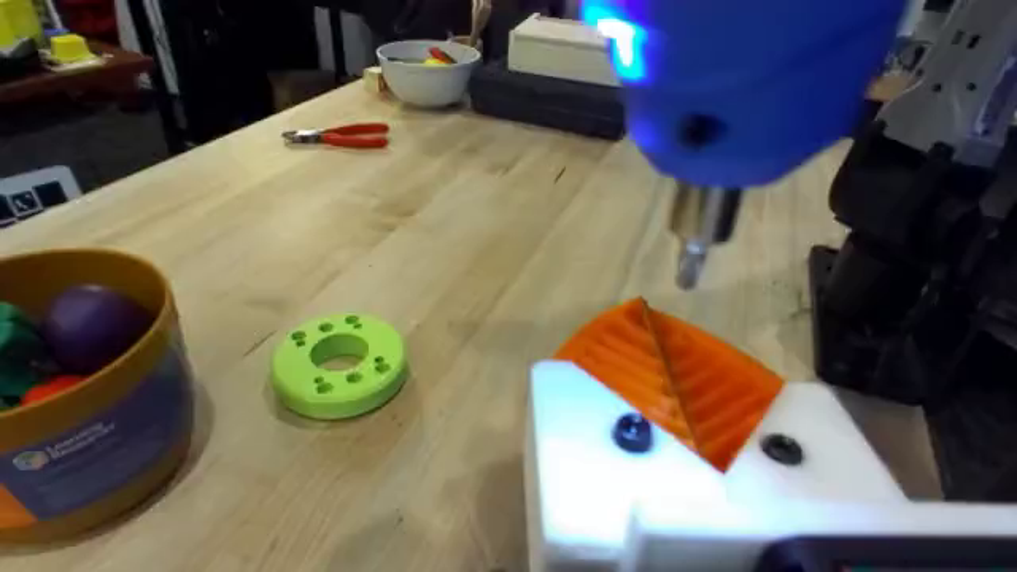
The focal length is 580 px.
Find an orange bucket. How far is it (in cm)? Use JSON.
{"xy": [96, 413], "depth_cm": 25.9}
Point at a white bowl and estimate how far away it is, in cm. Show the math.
Position in the image: (426, 72)
Endpoints: (382, 73), (469, 73)
Apparent span = 469 - 382 = 87 px
Real span ~ 12.5 cm
Depth = focal length * real span / apparent span = 580 * 12.5 / 87 = 83.3 cm
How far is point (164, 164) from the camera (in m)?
0.66
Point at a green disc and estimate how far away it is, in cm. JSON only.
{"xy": [339, 363], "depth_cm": 40.3}
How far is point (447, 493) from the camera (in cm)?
32.6
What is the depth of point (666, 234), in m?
0.58
